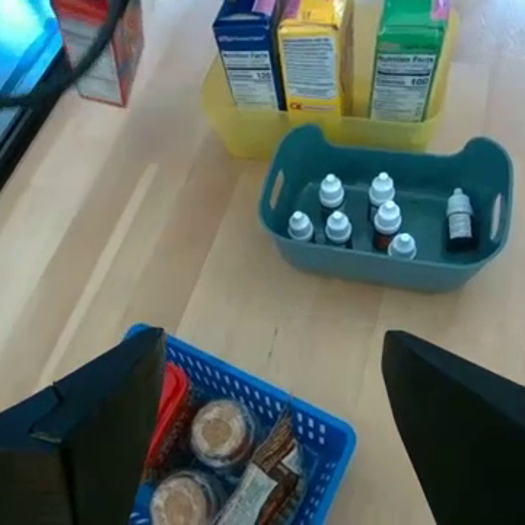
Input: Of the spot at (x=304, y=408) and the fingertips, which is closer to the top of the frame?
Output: the fingertips
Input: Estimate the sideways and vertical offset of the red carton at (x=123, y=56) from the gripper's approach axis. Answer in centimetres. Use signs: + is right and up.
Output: -9.1, 8.4
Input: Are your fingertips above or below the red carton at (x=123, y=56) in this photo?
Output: below
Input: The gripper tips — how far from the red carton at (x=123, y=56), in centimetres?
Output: 31.8
